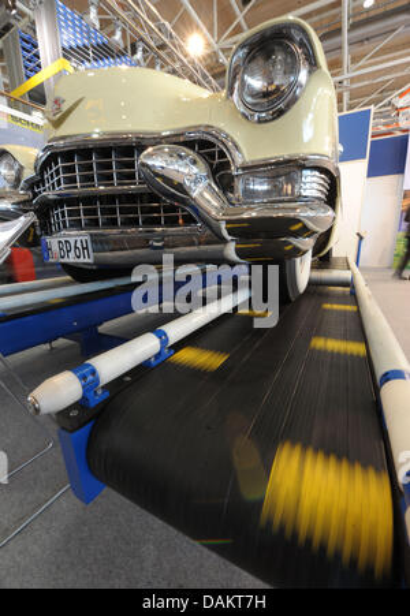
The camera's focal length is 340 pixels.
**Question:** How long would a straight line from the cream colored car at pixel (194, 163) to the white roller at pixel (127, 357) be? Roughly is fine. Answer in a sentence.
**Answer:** Going straight from the cream colored car at pixel (194, 163) to the white roller at pixel (127, 357) covers 3 feet.

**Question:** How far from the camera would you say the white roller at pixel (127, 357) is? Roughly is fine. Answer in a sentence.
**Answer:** The distance from the camera to the white roller at pixel (127, 357) is 4 feet.

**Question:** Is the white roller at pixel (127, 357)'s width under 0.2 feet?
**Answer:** no

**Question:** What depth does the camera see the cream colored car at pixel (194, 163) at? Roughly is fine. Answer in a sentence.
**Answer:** In camera coordinates, the cream colored car at pixel (194, 163) has a depth of 5 feet.

